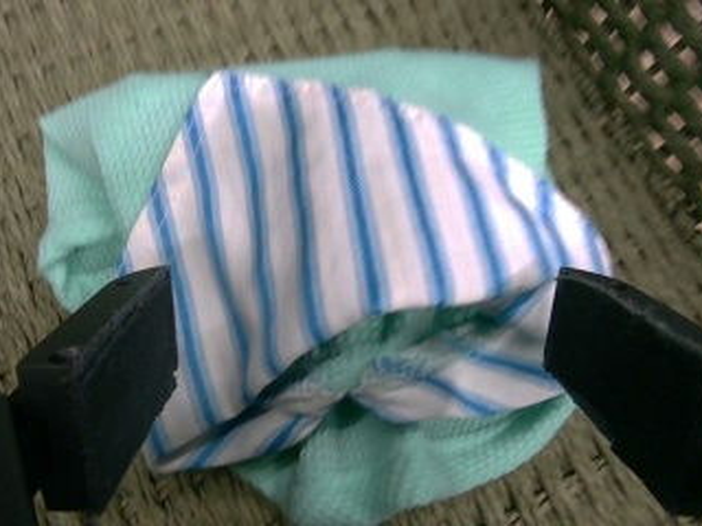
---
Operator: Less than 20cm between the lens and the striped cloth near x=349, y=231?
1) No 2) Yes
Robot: 2) Yes
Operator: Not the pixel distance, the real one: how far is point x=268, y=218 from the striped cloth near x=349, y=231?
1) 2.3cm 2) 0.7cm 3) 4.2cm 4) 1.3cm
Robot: 1) 2.3cm
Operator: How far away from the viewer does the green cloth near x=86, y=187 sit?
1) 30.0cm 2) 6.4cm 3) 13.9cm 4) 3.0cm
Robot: 3) 13.9cm
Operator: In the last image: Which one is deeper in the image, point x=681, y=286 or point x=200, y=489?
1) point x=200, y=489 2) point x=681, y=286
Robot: 2) point x=681, y=286
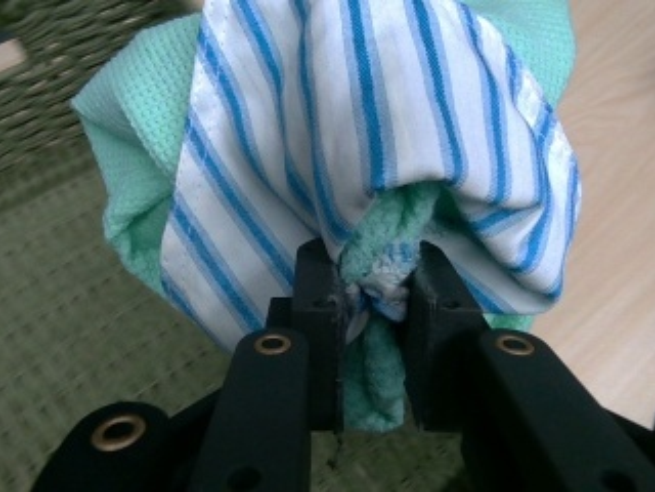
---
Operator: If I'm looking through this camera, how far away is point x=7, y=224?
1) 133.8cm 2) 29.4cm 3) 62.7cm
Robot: 2) 29.4cm
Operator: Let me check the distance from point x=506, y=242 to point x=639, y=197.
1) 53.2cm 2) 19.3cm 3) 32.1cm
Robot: 3) 32.1cm
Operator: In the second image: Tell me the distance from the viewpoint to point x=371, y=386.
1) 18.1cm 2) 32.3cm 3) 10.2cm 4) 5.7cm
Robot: 3) 10.2cm
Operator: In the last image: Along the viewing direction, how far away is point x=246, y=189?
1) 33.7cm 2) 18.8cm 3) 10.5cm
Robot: 3) 10.5cm
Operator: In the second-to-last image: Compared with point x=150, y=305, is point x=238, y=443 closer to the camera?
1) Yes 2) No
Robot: 2) No
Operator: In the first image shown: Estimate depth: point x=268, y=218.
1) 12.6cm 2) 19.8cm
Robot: 1) 12.6cm
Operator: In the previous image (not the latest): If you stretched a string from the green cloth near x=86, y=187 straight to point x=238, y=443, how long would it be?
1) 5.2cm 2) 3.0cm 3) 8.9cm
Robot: 3) 8.9cm
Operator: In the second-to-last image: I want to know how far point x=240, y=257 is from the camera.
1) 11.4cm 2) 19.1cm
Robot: 1) 11.4cm
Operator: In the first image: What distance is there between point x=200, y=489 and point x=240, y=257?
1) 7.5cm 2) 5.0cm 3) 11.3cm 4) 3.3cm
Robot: 1) 7.5cm
